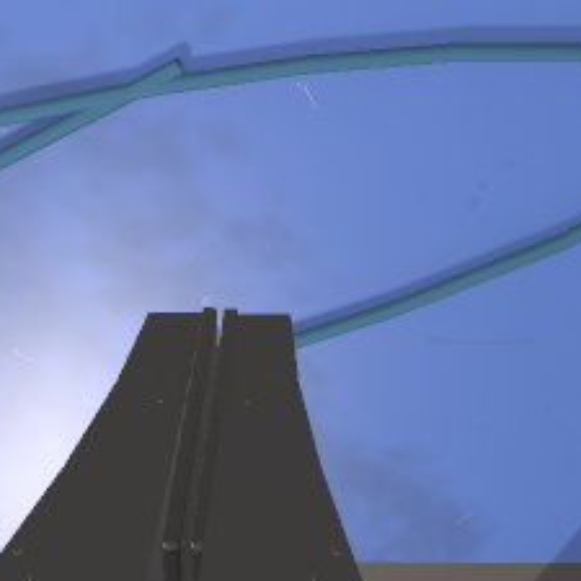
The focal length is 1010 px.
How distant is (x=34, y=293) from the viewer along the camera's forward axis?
0.206 m

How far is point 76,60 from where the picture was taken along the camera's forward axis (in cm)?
17.9

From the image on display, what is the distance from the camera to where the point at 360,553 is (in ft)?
0.789

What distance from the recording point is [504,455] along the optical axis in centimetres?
22.3
